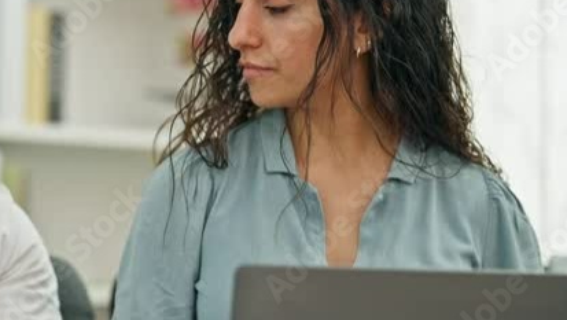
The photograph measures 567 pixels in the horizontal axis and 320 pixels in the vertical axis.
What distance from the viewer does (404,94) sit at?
179 centimetres

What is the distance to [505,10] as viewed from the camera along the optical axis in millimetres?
2983

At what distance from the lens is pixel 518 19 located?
2942 millimetres

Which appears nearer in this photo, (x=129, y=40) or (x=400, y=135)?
(x=400, y=135)

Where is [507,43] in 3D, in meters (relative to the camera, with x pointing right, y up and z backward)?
(0.44, 0.23, -2.95)

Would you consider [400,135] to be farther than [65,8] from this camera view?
No

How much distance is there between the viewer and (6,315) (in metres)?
1.69

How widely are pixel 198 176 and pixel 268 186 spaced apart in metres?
0.08

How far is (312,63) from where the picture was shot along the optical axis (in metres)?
1.73

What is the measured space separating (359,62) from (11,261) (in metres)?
0.48

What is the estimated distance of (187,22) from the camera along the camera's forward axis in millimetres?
3401

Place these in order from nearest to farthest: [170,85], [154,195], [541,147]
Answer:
[154,195] → [541,147] → [170,85]

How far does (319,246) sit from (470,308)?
0.39m

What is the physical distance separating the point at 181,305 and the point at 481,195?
0.39 meters

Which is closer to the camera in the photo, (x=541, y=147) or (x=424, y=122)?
(x=424, y=122)

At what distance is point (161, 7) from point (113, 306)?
1.75 metres

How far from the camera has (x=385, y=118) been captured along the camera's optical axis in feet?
5.91

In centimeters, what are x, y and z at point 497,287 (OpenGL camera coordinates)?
(19, -12, -134)

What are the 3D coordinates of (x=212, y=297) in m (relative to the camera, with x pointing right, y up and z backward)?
(-0.08, -0.15, -1.65)

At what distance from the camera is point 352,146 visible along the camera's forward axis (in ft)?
5.87

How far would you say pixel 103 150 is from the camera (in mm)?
3332

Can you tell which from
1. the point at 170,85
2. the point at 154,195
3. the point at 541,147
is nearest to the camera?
the point at 154,195

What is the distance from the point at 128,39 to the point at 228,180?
5.68ft
